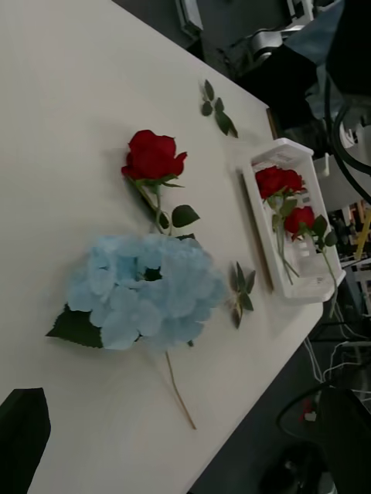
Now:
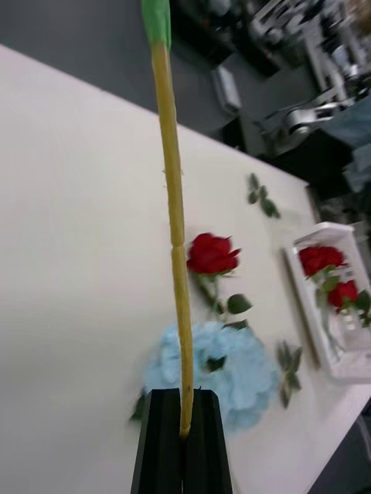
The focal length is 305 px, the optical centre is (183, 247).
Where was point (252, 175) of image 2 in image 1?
[206, 83]
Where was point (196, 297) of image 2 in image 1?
[136, 209]
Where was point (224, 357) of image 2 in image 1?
[162, 265]
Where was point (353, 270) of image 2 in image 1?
[310, 196]
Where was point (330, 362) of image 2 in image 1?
[283, 284]
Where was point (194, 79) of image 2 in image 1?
out of view
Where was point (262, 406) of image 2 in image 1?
[204, 315]
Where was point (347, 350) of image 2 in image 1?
[301, 275]
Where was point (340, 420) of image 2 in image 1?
[290, 339]
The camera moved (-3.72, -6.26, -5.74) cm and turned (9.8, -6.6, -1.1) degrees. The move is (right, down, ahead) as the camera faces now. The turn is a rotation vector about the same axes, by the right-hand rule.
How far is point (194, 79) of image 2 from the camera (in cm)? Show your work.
Match in image 1: out of view, so can't triangulate
Depth ≈ 237.2 cm
